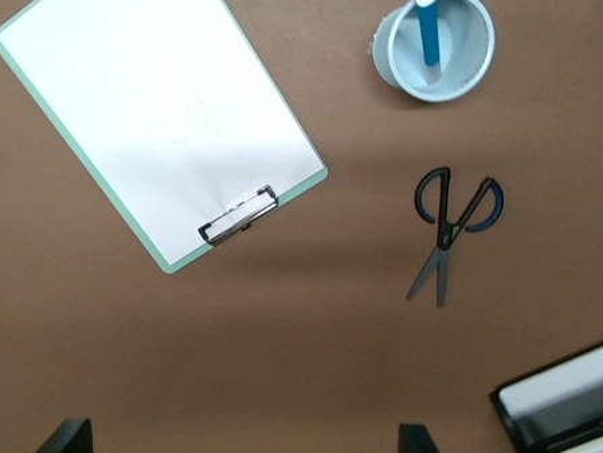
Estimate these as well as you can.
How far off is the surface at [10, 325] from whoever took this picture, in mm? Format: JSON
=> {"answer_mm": 613}
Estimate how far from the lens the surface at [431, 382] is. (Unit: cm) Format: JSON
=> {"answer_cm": 64}
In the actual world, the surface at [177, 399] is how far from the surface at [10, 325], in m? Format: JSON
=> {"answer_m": 0.22}
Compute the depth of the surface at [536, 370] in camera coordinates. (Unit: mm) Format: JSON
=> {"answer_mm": 636}
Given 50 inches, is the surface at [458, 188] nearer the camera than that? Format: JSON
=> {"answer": true}
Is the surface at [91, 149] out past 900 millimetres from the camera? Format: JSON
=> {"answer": false}
